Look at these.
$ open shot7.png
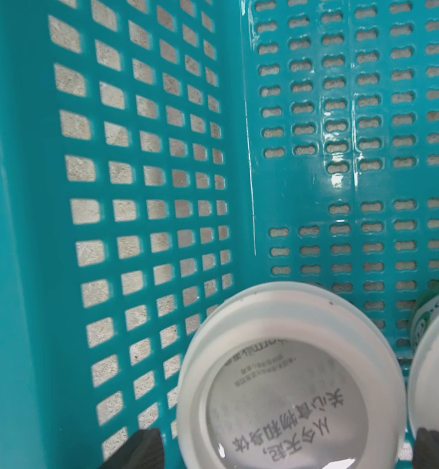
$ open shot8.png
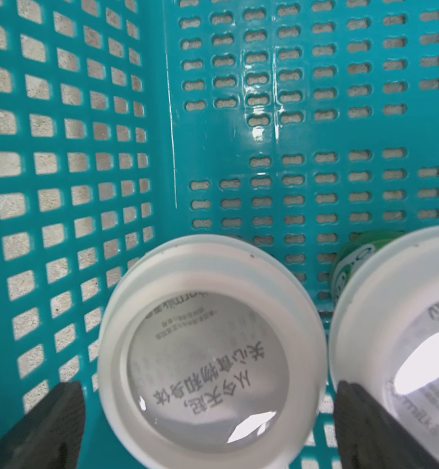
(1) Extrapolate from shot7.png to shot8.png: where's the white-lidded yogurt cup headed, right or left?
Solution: left
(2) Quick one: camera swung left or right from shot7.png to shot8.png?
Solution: right
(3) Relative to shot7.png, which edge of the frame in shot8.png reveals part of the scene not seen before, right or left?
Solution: right
